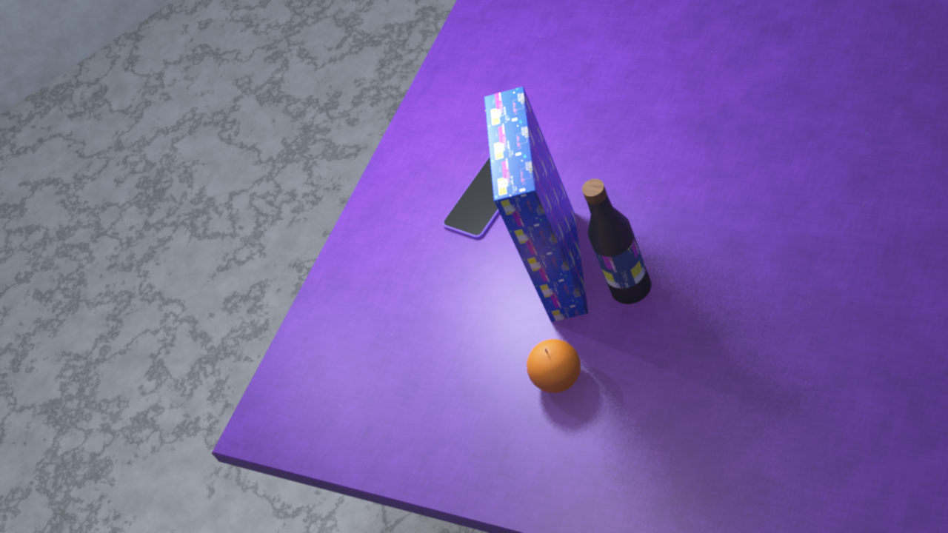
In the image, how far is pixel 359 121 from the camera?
152.38 inches

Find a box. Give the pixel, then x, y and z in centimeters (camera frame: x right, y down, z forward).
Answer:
(535,204), at (8.0, -8.1, 193.1)

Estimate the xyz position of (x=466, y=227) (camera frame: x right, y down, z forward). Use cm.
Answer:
(-1.1, -6.0, 228.3)

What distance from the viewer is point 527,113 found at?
2.008 metres

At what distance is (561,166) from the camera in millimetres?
2310

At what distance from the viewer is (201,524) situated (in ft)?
10.683

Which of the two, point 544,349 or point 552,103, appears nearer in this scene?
point 544,349

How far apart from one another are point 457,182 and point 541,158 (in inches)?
13.53

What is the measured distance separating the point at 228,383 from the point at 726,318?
5.625ft

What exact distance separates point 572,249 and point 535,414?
0.822 feet

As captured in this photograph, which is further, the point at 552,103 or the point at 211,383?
the point at 211,383

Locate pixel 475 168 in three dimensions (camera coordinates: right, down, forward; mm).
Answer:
(3, -157, 2364)

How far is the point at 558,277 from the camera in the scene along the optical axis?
6.740 feet

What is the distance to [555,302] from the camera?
6.887 feet

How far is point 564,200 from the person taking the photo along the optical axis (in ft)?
7.111

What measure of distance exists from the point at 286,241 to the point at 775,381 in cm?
194.6

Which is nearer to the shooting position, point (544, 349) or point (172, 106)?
point (544, 349)

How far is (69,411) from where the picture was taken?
3574 mm
